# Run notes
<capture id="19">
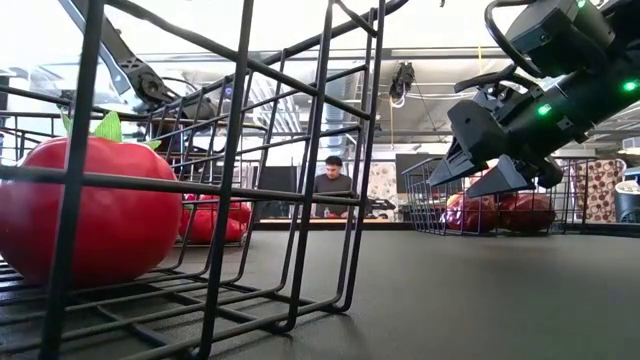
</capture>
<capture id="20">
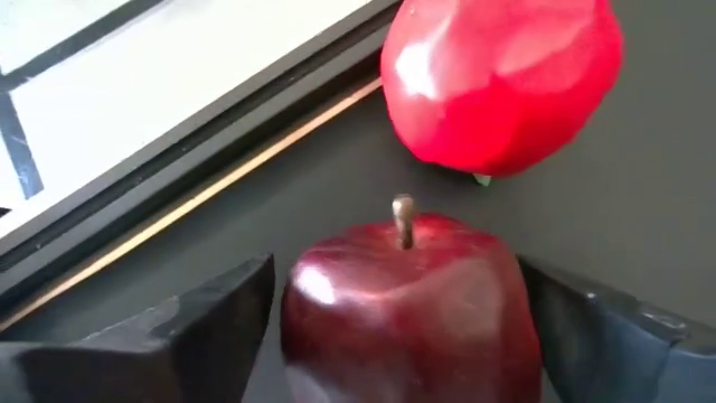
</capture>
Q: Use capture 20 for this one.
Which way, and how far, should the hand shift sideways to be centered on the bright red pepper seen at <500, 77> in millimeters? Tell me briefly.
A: Something like 24 mm to the right.
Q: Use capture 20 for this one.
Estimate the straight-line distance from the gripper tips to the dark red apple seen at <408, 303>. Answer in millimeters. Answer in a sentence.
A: That's about 34 mm.
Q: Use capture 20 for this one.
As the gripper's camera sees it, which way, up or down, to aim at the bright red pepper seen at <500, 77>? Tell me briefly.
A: Should be up.
